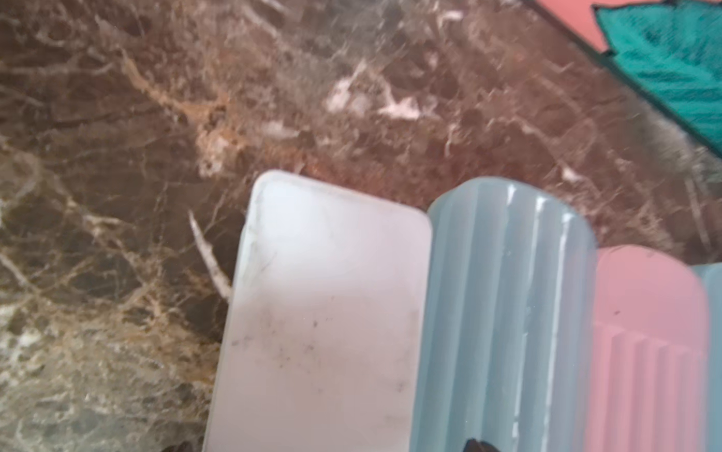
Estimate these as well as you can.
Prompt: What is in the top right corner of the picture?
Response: It is part of a flat item with a green leaf design on a coral-pink background.

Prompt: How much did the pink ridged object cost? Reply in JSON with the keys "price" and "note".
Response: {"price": null, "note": "The photo doesn't show what it cost, so I can't tell."}

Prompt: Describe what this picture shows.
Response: A close view of a row of pale plastic-looking objects with rounded corners, some of them ridged, lying on a brown marbled surface, with part of a colourful leaf design in one corner.

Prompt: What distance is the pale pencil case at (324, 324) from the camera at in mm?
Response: 102

